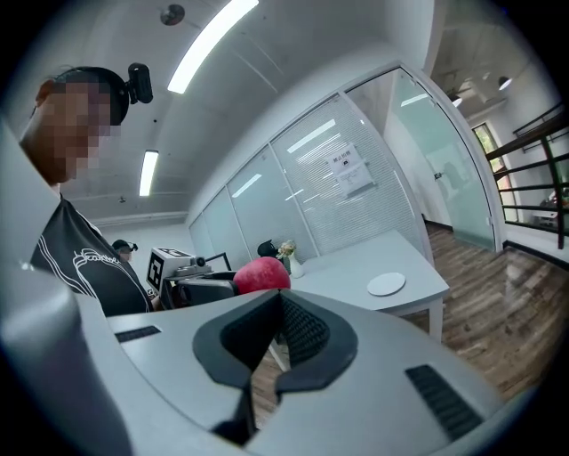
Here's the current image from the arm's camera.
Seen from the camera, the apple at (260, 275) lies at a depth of 15 cm.
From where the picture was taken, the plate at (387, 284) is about 42 cm away.
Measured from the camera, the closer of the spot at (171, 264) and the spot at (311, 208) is the spot at (171, 264).
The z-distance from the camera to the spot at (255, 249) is 212 cm.
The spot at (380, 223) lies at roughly 117 cm from the camera.
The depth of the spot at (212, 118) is 210 cm.
